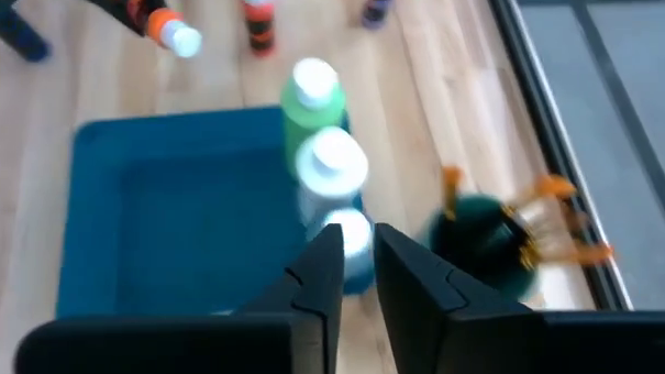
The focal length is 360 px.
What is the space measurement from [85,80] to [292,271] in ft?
1.505

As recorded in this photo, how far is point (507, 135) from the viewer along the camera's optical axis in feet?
1.421

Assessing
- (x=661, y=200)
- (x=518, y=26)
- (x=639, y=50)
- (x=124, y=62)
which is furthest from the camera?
(x=639, y=50)

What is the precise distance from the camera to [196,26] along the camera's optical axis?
0.446 metres

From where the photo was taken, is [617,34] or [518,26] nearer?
[518,26]

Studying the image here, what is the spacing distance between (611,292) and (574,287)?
32mm

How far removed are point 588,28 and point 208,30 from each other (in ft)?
6.187

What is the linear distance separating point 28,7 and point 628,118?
1.942 meters

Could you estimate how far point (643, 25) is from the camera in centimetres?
167.2

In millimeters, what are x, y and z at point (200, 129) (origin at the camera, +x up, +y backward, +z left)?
(61, -377, 140)

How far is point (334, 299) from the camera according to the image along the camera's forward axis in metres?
0.073

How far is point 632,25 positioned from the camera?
1666 mm

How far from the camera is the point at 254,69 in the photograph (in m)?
0.434

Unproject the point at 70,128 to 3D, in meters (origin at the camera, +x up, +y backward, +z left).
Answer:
(0.065, -0.390, 0.289)

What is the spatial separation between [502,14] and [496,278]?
375mm

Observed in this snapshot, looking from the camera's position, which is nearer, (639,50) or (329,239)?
(329,239)

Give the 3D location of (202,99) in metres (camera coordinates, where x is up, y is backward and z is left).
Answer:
(0.102, -0.415, 0.152)

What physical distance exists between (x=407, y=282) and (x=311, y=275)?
2.0 cm

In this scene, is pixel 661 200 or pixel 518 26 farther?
pixel 661 200

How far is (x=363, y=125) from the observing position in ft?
1.383

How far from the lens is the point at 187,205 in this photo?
1.230ft

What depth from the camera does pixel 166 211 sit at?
0.371 meters

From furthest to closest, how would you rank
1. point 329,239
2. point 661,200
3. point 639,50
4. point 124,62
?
point 639,50 > point 661,200 > point 124,62 > point 329,239
